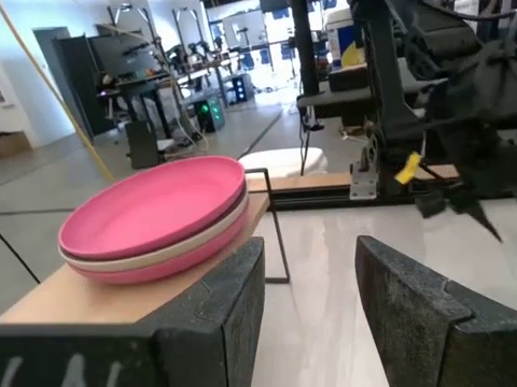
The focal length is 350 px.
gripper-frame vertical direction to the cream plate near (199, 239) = down
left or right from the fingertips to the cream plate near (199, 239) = left
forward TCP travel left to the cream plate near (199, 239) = 0.177 m
